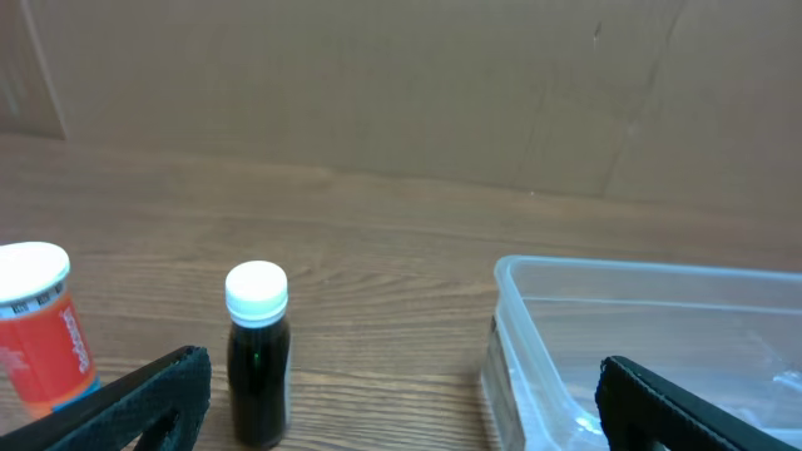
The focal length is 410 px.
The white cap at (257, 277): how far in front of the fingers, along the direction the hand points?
4.0 inches.
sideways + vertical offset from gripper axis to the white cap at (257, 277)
Left: 2.9 inches, down: 1.6 inches.
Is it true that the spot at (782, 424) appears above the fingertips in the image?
No.
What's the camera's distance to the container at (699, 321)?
12.9 inches.
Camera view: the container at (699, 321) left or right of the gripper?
Right.
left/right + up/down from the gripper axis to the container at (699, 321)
Right: 9.5 inches, down: 5.5 inches.
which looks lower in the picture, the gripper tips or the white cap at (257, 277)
The gripper tips.
